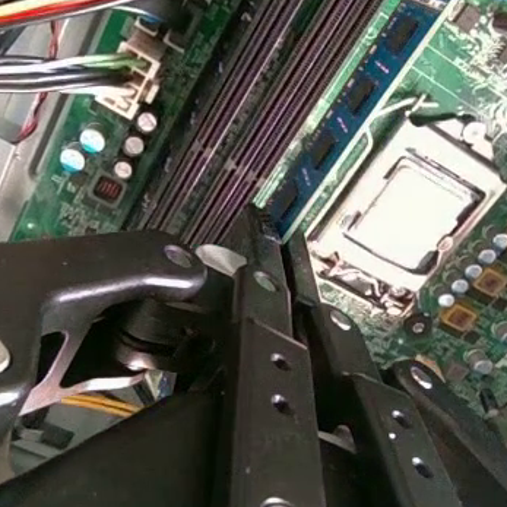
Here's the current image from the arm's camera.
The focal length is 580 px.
the motherboard near [477, 162] camera range ... 19.2 cm
width across the processor socket ... 6.5 cm
estimated depth of the processor socket ... 19.9 cm
